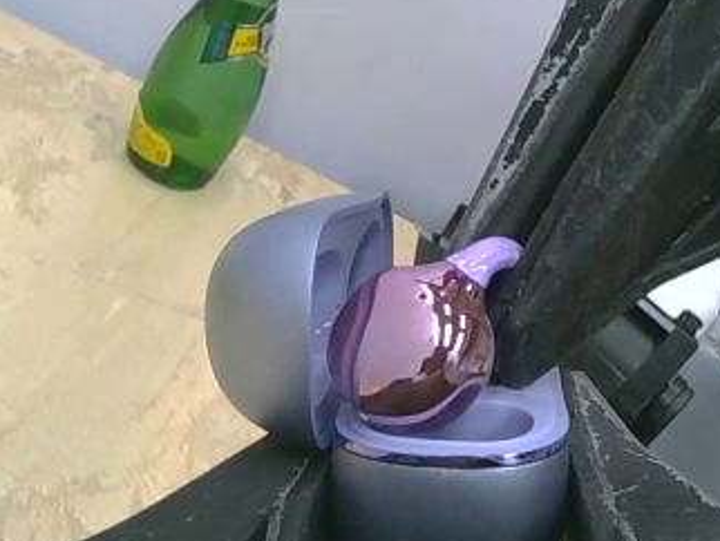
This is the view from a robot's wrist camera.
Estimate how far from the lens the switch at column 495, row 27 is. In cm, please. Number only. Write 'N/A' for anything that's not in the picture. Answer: N/A
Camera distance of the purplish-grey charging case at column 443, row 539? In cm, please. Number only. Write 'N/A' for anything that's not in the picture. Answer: 9.2
